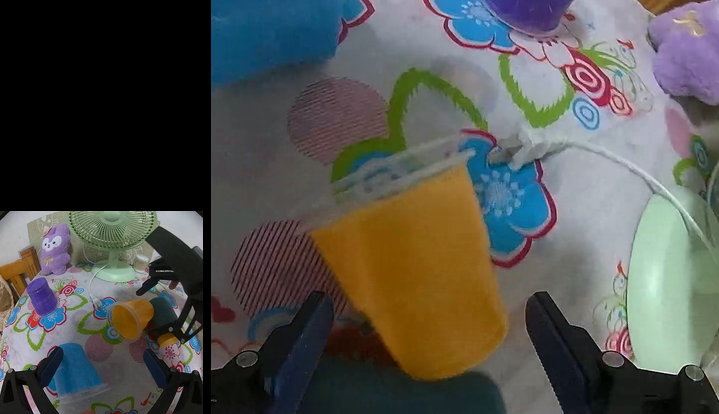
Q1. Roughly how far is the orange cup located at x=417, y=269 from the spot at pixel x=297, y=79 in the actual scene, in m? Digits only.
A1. 0.135

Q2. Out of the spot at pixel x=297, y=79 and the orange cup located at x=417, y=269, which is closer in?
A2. orange cup located at x=417, y=269

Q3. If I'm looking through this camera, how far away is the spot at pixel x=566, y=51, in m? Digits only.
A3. 0.225

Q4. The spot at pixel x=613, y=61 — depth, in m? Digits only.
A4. 0.247

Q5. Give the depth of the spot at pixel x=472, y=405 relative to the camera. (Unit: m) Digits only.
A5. 0.109

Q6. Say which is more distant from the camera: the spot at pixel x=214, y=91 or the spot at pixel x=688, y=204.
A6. spot at pixel x=688, y=204

